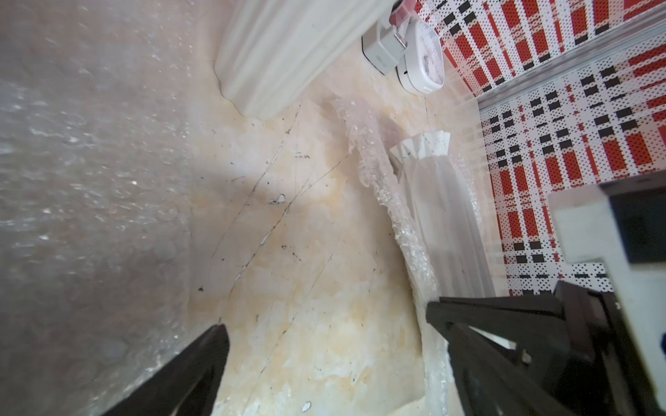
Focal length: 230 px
The estimated depth of the white square clock at <422, 61> from the camera is 13.9 in.
The estimated depth of pixel <246, 267> from the camera is 6.2 in.
The estimated depth of pixel <566, 132> from the camera is 23.0 in.
